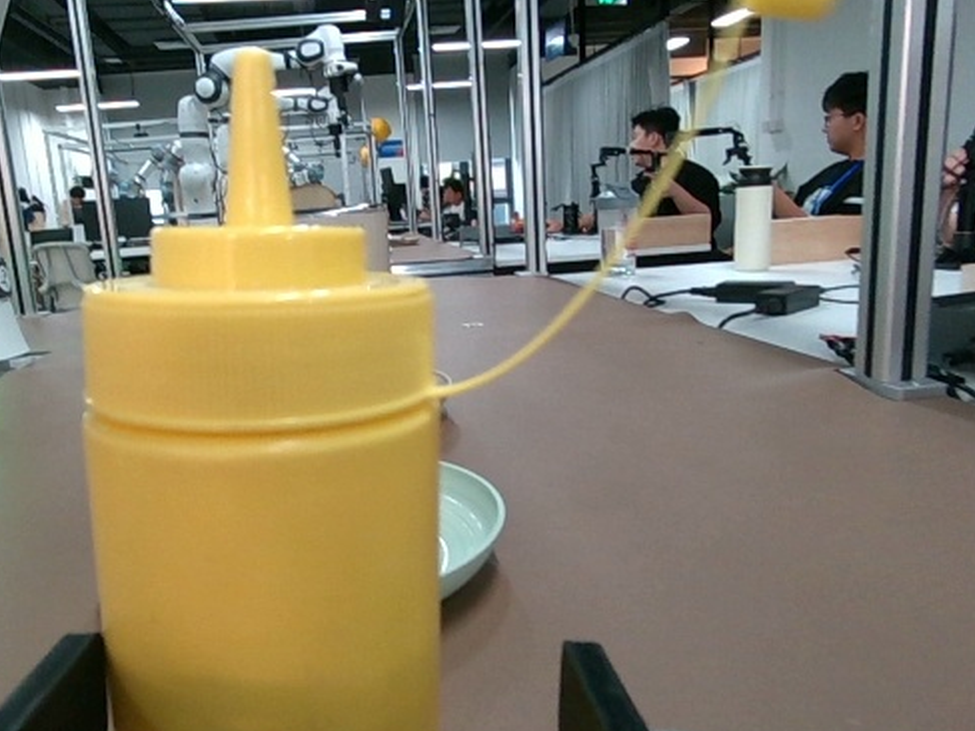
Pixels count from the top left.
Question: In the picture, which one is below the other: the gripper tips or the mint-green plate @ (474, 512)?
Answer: The gripper tips

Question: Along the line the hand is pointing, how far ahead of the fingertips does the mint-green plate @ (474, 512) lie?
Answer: 24.0cm

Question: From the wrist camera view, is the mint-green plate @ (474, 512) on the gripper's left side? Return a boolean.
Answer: False

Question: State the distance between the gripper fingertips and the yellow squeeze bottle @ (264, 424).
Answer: 7.2cm

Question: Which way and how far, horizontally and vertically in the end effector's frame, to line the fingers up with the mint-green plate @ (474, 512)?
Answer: Right by 5.6cm, down by 3.9cm

